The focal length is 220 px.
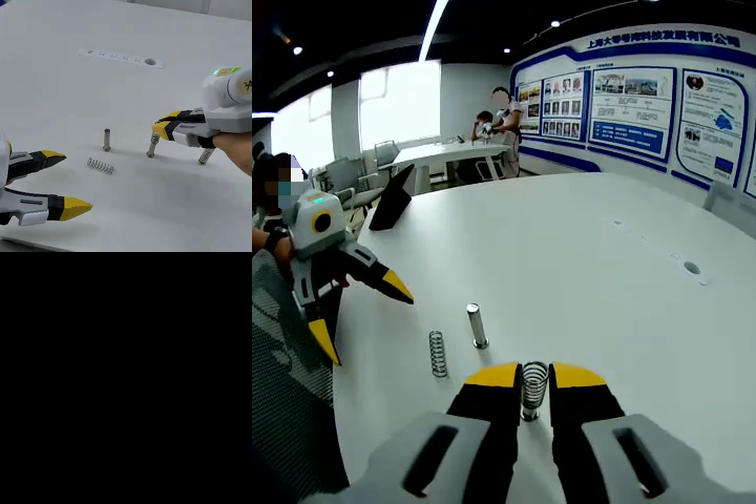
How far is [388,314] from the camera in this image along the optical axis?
0.876 ft

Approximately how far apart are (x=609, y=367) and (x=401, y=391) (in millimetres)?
217

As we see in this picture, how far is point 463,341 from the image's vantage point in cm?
23.2

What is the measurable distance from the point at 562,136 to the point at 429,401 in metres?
3.466

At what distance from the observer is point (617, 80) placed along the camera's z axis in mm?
1716

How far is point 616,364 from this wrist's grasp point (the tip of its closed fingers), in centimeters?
12.7

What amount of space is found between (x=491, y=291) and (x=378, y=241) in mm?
315

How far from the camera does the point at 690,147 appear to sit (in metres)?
1.318

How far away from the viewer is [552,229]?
450 millimetres

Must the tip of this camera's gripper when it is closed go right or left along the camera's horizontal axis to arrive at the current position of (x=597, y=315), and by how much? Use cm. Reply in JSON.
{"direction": "right", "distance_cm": 9.2}

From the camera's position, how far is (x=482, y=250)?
0.391 metres

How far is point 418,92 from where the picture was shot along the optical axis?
3153 millimetres

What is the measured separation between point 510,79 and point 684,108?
12.189 feet

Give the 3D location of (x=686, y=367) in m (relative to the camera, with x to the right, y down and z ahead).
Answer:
(0.201, 0.134, 0.161)

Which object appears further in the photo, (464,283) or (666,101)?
(666,101)

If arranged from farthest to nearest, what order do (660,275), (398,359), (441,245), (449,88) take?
(449,88)
(441,245)
(660,275)
(398,359)

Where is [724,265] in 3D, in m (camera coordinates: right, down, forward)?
(0.487, 0.027, 0.310)

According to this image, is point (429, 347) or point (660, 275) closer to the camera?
point (429, 347)

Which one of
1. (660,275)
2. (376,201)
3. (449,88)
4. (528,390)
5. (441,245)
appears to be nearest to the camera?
(528,390)

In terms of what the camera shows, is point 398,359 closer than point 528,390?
No

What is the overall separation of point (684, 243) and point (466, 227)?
509 mm

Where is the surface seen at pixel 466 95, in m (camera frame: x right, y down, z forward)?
(-0.864, -3.090, 3.581)

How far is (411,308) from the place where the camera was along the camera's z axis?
27.7 cm

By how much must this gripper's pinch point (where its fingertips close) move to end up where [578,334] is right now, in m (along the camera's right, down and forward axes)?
(0.060, 0.029, 0.108)

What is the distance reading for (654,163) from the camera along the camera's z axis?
176.1 cm

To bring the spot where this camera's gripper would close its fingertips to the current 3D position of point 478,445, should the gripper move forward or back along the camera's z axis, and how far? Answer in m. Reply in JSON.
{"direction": "back", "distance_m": 0.076}

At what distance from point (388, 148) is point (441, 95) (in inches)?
55.76
